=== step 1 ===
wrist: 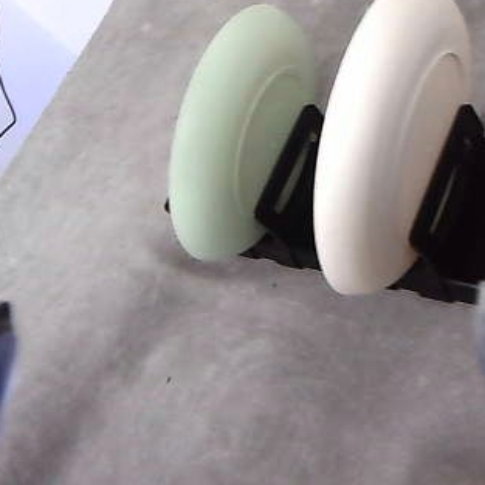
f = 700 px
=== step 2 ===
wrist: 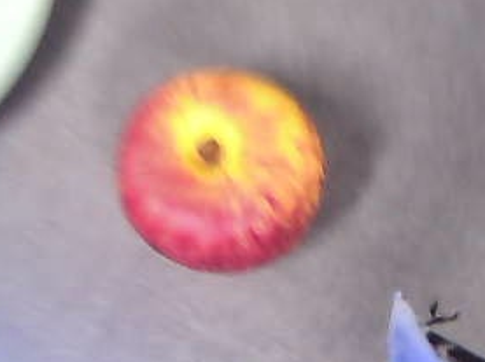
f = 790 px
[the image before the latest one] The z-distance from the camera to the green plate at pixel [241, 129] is 47.3 centimetres.
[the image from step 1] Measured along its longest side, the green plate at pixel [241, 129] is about 18.5 centimetres.
